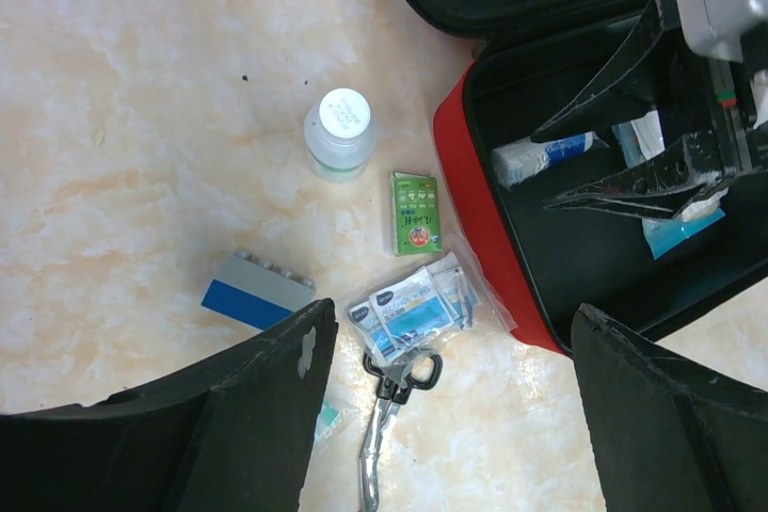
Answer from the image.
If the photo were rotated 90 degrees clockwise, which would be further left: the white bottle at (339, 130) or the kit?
the kit

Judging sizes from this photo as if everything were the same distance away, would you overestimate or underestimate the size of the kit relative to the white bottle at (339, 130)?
underestimate

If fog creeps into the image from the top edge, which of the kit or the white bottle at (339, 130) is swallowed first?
the white bottle

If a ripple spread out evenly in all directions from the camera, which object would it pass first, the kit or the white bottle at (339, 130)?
the white bottle

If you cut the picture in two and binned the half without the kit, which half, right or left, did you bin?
left

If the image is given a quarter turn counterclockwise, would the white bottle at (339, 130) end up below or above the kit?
below

